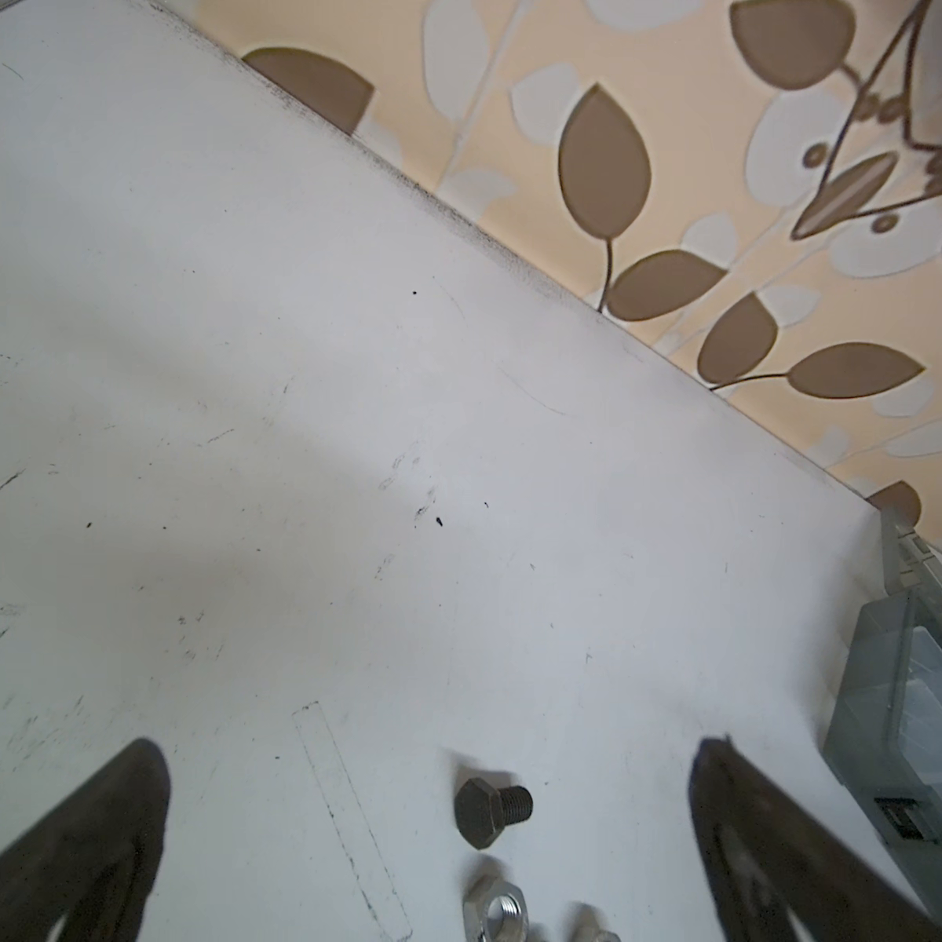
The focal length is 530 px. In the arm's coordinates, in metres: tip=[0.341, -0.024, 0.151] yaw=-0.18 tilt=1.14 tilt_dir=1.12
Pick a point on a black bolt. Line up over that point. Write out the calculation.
Black bolt: at (488, 806)
Going straight down, the gripper lands at: (240, 816)
Offset right in the image ≈ 0.097 m
Offset up in the image ≈ 0.003 m
Image right, in the arm's axes = (cos(yaw), sin(yaw)) = (cos(-0.18), sin(-0.18)) = (0.984, -0.179)
Image up, in the arm's axes = (-sin(yaw), cos(yaw)) = (0.179, 0.984)
Move = offset right × image right + offset up × image up = 0.097 × (0.984, -0.179) + 0.003 × (0.179, 0.984) = (0.096, -0.014) m
Goal = tip + move = (0.341, -0.024) + (0.096, -0.014) = (0.437, -0.038) m
Length of the move = √(0.096² + (-0.014)²) = 0.097 m
Already lined up (within 0.02 m)? 0.097 ≥ 0.02, so no
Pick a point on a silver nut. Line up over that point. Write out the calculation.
Silver nut: at (493, 900)
Going straight down, the gripper lands at: (240, 816)
Offset right in the image ≈ 0.103 m
Offset up in the image ≈ -0.027 m
Image right, in the arm's axes = (cos(yaw), sin(yaw)) = (cos(-0.18), sin(-0.18)) = (0.984, -0.179)
Image up, in the arm's axes = (-sin(yaw), cos(yaw)) = (0.179, 0.984)
Move = offset right × image right + offset up × image up = 0.103 × (0.984, -0.179) + (-0.027) × (0.179, 0.984) = (0.097, -0.045) m
Goal = tip + move = (0.341, -0.024) + (0.097, -0.045) = (0.438, -0.069) m
Length of the move = √(0.097² + (-0.045)²) = 0.107 m
Already lined up (within 0.02 m)? 0.107 ≥ 0.02, so no
